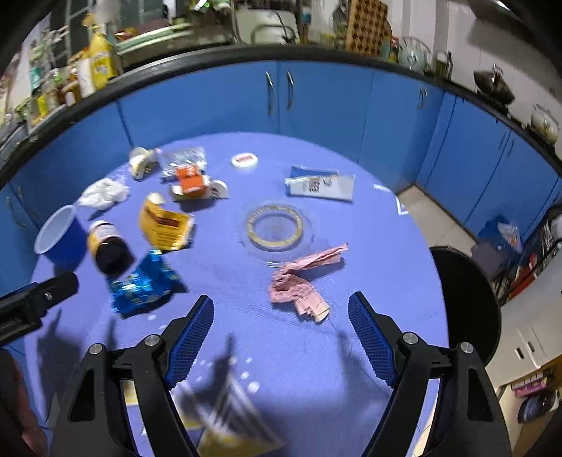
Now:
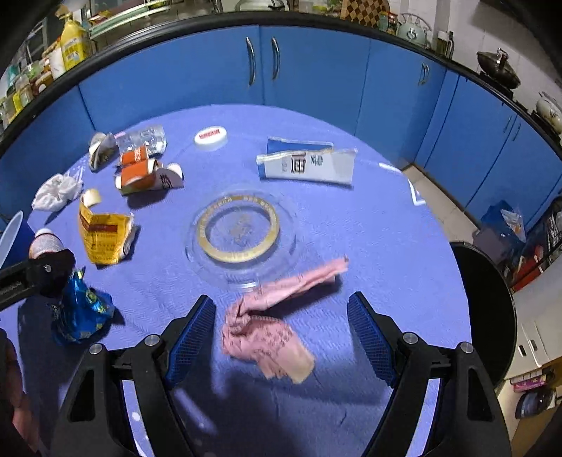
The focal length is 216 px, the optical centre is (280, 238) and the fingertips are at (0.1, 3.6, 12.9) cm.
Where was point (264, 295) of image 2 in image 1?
[297, 262]
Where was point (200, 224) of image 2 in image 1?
[248, 223]
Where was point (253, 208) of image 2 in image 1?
[283, 215]
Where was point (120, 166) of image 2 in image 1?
[165, 178]
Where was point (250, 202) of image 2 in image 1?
[282, 211]
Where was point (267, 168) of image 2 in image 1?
[292, 188]
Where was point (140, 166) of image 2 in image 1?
[196, 180]
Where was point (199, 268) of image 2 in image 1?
[249, 252]
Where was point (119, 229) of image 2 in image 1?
[180, 224]
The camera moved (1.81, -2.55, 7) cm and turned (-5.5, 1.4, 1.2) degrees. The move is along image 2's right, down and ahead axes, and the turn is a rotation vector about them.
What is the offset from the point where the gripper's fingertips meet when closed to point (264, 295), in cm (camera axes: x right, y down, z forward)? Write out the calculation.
Same point in image 1: (297, 262)
Lens distortion: small
With the camera's turn undone = (297, 262) rotated by (5.5, -1.4, -1.2) degrees = (292, 241)
Shift in y = 241 - 295 = -54 px
Pixels from centre = 241 - 238 = 3 px
Depth = (focal length * move down - pixels from centre * move ahead) / shift = (216 * (-2.55) - 3 * 7) / (-54) = (-550.8 - 21) / (-54) = -571.8 / (-54) = 10.6 cm
Right of the camera: about -0.9 cm
Down from the camera: about 2.9 cm
From the fingertips = (right, down, depth) - fingertips = (-0.9, 2.9, 10.6) - (0.1, 3.6, 12.9) = (-1.0, -0.7, -2.3) cm
Between the fingers? maybe
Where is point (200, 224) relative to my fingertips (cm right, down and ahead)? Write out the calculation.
Same point in image 1: (248, 223)
Lens distortion: too large to triangulate
Depth: about 15.4 cm
Right of the camera: about -6.0 cm
Down from the camera: about -1.1 cm
From the fingertips = (right, down, depth) - fingertips = (-6.0, -1.1, 15.4) - (0.1, 3.6, 12.9) = (-6.1, -4.7, 2.5) cm
Between the fingers? no
